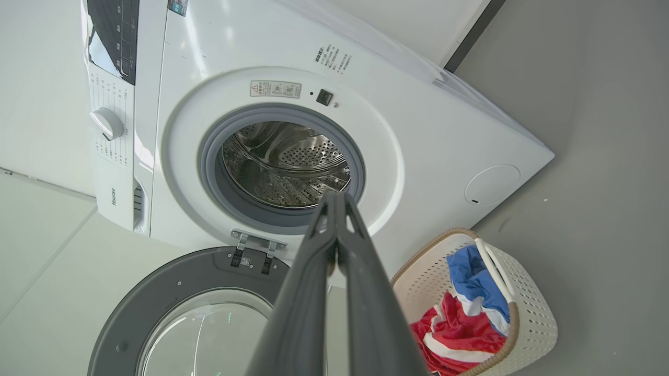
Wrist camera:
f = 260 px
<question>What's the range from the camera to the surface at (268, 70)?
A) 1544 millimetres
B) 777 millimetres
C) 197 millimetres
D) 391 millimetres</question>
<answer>D</answer>
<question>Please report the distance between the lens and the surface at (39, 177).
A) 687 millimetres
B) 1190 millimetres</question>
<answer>B</answer>
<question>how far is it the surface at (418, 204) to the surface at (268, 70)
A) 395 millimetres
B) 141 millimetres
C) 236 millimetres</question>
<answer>A</answer>
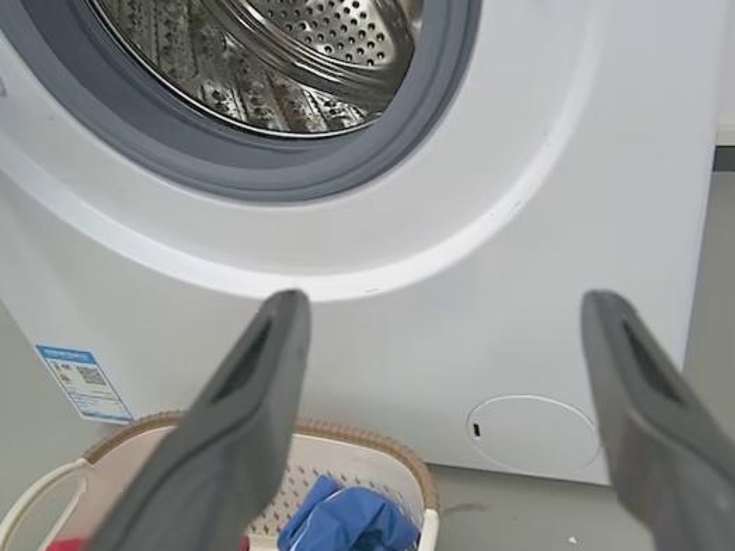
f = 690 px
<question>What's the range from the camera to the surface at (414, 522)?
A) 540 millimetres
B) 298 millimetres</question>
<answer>A</answer>
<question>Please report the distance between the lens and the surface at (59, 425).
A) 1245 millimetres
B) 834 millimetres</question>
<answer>B</answer>
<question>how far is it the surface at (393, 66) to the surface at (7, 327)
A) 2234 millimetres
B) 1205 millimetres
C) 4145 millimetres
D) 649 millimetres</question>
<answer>D</answer>
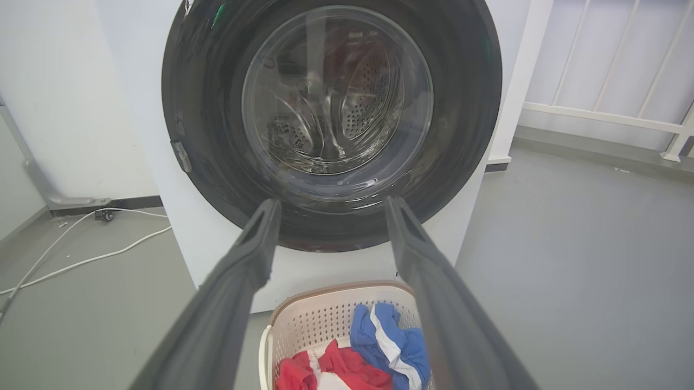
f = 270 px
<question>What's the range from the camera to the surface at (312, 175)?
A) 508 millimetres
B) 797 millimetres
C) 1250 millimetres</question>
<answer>A</answer>
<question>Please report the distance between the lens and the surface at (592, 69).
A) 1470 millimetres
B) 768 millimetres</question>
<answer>A</answer>
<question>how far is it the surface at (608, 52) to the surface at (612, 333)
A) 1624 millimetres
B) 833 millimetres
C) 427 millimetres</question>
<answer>A</answer>
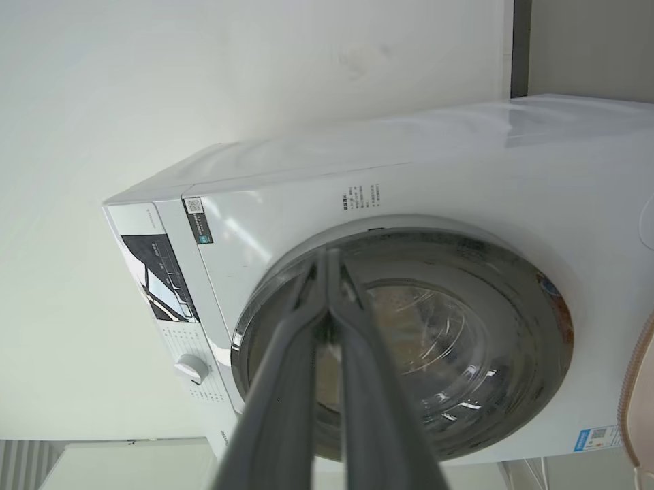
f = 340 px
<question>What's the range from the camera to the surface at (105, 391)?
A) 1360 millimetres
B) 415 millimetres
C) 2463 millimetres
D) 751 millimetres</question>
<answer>A</answer>
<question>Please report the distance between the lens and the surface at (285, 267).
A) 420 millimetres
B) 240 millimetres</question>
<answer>A</answer>
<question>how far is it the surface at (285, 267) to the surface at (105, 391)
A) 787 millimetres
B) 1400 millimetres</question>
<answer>B</answer>
